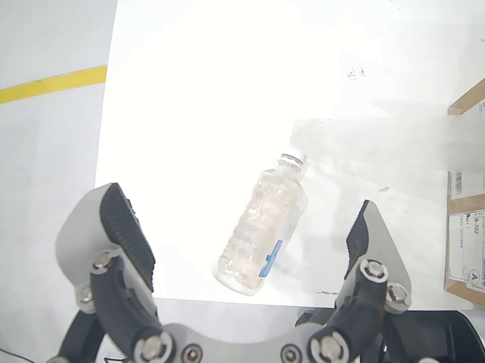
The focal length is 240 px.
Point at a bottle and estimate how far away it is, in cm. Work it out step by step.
Pixel: (264, 229)
Edges: (233, 290), (302, 152)
Size in pixels = √((302 - 233)² + (290 - 152)²) = 154 px
Actual size ≈ 18.0 cm
Depth = focal length × actual size / size in pixels = 240 × 18.0 / 154 = 28.1 cm
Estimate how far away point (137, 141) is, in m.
0.375
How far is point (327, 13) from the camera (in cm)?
34.6
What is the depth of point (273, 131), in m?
0.336
